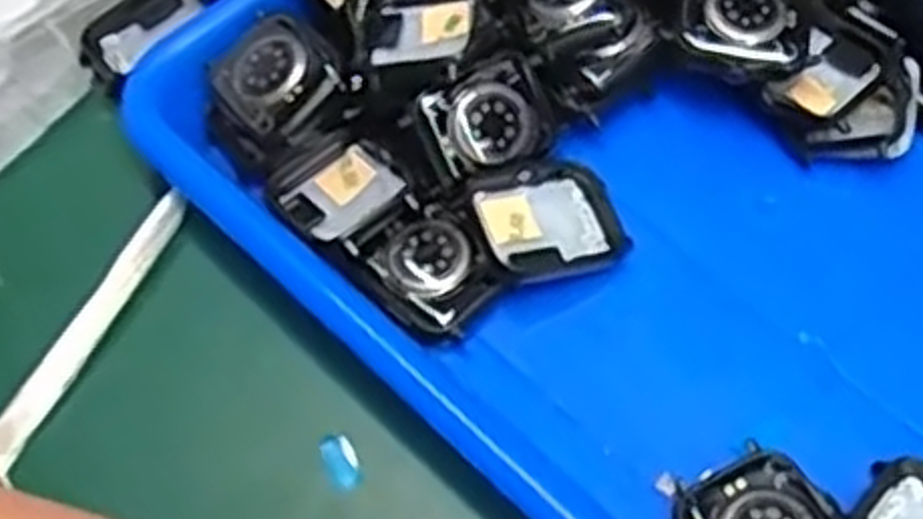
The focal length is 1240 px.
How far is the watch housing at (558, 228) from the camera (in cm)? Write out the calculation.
Endpoints: (484, 244), (610, 201)
Physical size ≈ 4.0 cm
Size in pixels = √((610 - 484)² + (244 - 201)²) = 133 px
Depth = focal length · physical size / size in pixels = 1240 · 4.0 / 133 = 37.3 cm
